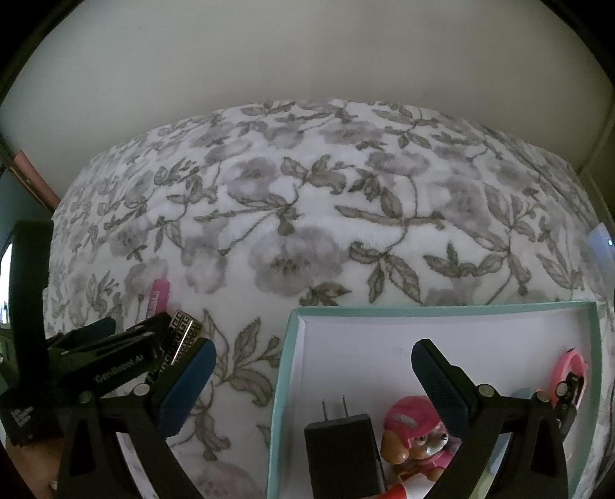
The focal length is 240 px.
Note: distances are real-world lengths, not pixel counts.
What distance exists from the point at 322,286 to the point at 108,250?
0.269 meters

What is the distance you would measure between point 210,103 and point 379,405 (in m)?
0.528

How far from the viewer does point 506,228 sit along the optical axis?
0.562ft

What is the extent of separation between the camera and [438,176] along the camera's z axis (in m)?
0.204

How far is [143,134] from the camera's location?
37.6cm

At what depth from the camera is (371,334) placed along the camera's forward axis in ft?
0.494

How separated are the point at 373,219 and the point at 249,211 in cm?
10.6

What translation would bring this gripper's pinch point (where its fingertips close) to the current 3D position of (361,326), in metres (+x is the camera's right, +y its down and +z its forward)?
(0.032, 0.001, 0.024)

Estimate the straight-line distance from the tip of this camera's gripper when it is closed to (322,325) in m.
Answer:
0.028

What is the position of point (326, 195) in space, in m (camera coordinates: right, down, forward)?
(0.013, -0.068, 0.207)

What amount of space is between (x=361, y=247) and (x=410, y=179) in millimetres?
95

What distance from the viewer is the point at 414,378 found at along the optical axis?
0.438 ft

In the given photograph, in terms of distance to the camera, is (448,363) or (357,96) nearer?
(448,363)

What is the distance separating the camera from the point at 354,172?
0.215 metres

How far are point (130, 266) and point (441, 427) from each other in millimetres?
309

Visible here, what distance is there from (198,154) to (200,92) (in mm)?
200

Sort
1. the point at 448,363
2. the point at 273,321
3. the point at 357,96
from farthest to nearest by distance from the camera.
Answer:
the point at 357,96 > the point at 273,321 > the point at 448,363

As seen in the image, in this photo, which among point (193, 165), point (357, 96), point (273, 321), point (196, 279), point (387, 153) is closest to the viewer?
point (273, 321)

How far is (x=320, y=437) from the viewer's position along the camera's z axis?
10.5 centimetres

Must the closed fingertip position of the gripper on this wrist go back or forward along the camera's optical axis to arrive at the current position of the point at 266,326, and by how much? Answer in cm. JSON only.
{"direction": "forward", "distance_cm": 3.6}

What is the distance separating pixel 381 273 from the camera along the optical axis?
171 mm

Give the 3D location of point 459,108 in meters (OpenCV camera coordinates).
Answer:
(0.255, -0.280, 0.277)

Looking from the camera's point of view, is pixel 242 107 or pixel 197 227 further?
pixel 242 107

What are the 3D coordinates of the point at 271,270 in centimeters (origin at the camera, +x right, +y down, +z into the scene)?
(-3.1, 0.0, 18.3)

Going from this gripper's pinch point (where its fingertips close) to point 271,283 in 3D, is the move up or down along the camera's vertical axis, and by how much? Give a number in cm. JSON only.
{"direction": "up", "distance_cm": 2.7}

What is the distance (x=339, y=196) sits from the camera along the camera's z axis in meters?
0.204

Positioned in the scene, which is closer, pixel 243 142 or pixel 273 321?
pixel 273 321
